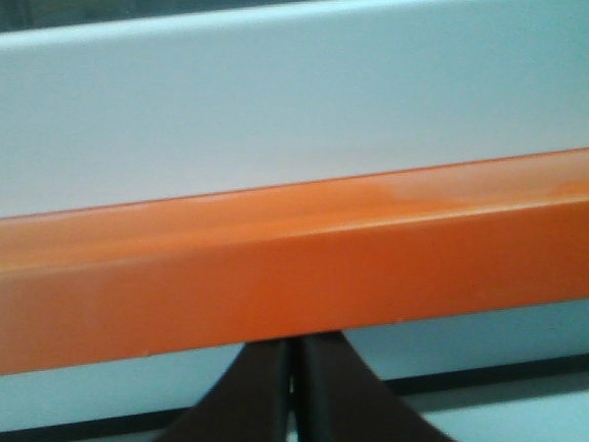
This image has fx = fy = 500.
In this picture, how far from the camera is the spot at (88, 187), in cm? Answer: ~11.4 cm
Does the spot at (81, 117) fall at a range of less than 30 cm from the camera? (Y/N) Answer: Y
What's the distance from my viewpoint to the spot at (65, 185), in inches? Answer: ~4.6 in
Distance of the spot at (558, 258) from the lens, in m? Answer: ~0.097 m
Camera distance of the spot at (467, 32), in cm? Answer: ~11.0 cm
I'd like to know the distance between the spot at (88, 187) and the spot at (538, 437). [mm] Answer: ~140 mm
